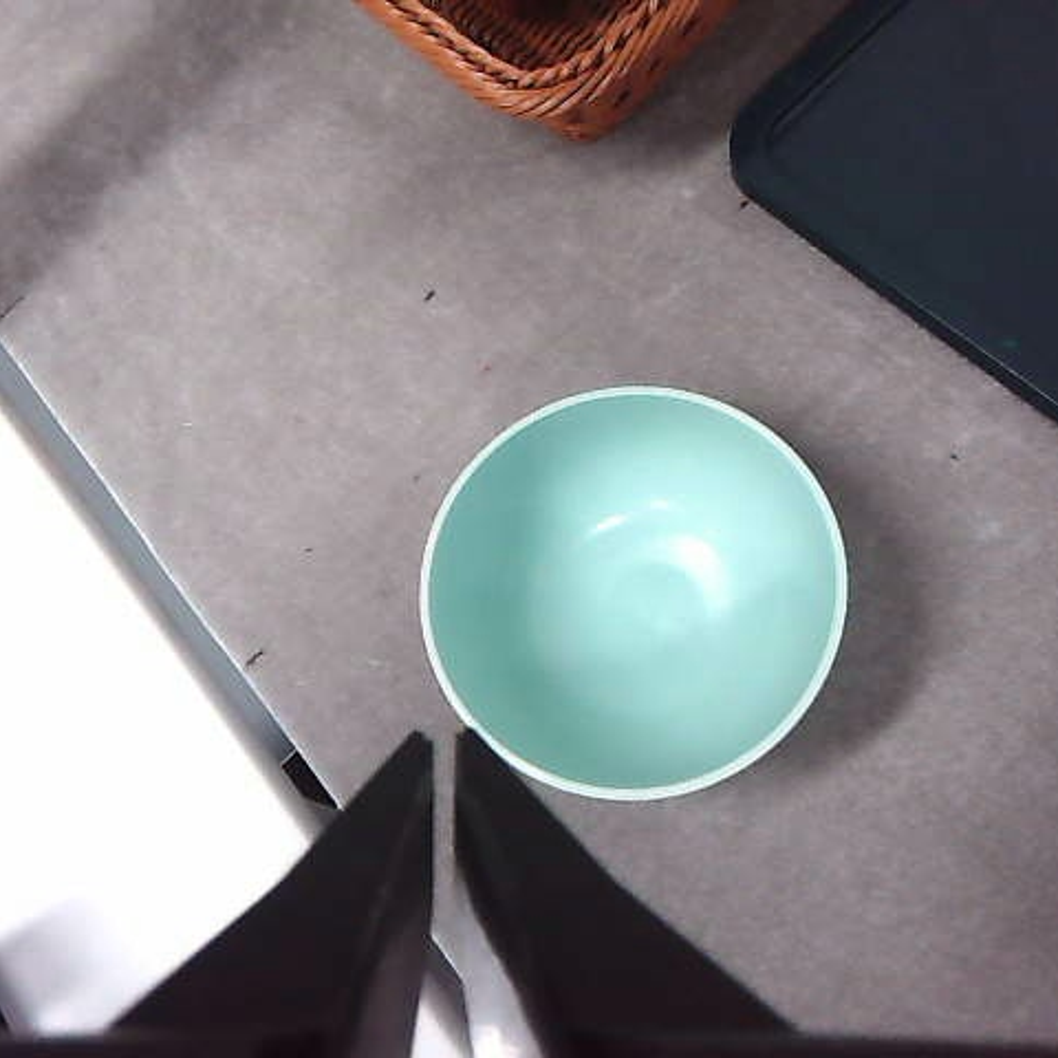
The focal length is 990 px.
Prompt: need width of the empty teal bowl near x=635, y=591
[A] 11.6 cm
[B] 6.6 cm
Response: A

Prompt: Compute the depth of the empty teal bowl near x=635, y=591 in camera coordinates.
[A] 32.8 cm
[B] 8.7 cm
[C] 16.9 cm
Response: A

